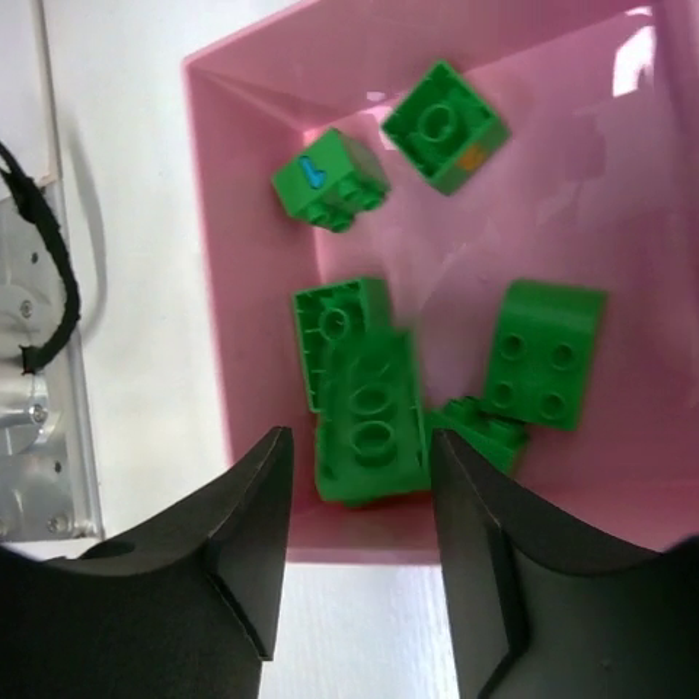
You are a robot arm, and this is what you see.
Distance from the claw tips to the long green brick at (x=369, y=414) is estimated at 3.3 cm.
